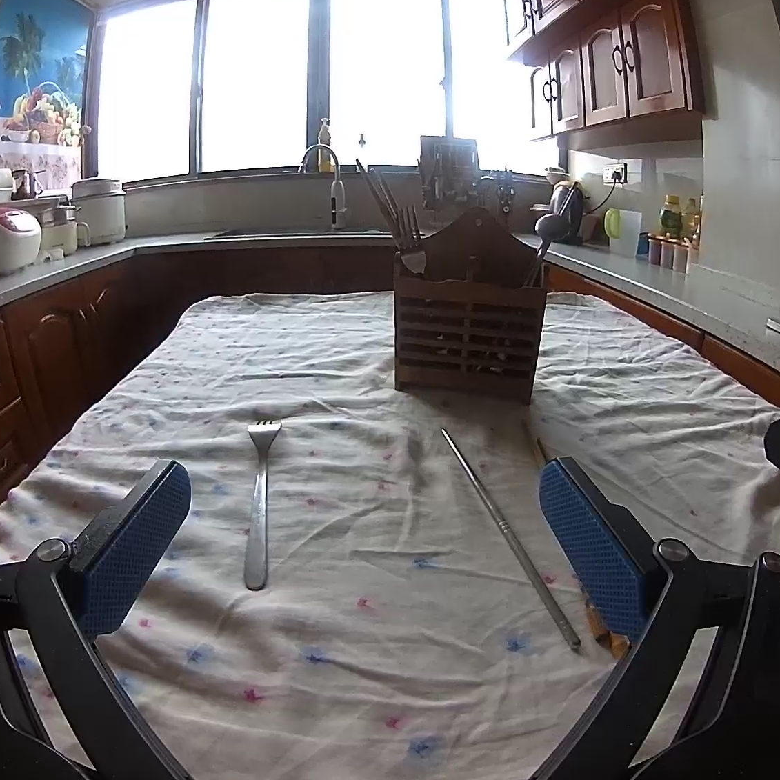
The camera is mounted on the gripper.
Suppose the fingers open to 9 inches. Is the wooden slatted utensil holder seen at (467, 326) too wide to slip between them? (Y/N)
N

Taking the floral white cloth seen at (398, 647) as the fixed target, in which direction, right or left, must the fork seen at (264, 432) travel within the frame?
right

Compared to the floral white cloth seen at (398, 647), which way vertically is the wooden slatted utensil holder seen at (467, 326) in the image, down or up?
up

